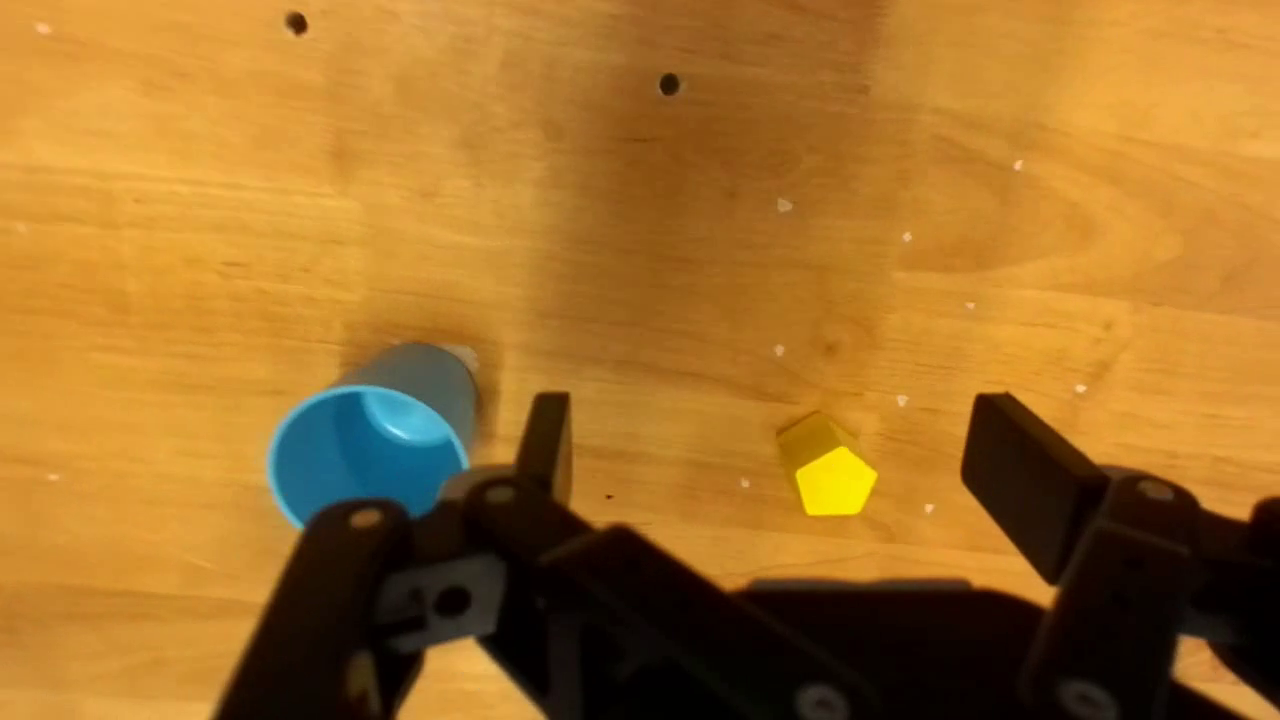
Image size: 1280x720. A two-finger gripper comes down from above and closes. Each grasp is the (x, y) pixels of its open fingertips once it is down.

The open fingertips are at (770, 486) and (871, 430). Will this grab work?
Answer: Yes

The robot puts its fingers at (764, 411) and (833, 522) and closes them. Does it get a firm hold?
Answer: Yes

